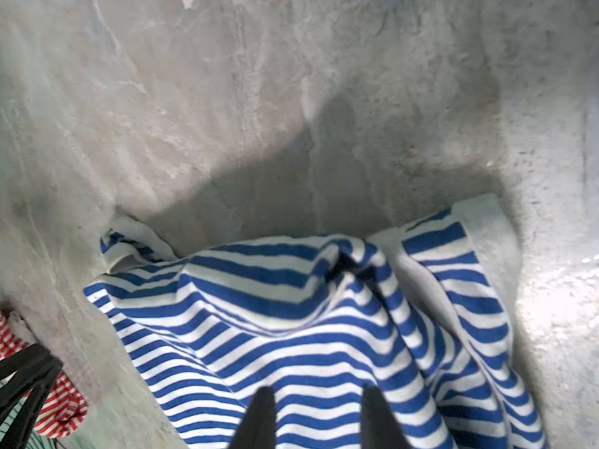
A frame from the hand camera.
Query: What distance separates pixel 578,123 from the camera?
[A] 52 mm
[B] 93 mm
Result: B
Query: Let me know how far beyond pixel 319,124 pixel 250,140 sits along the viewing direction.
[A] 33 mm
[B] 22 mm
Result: B
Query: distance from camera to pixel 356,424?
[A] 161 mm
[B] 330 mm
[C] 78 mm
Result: A
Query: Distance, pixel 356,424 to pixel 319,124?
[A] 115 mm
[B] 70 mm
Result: A
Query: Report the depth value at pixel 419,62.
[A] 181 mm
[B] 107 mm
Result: B
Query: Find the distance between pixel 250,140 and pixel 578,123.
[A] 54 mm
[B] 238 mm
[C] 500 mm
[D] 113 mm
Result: D
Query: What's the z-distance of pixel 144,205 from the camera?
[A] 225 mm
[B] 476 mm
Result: A
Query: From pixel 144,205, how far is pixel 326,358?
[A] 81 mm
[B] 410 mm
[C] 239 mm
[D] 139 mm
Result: D
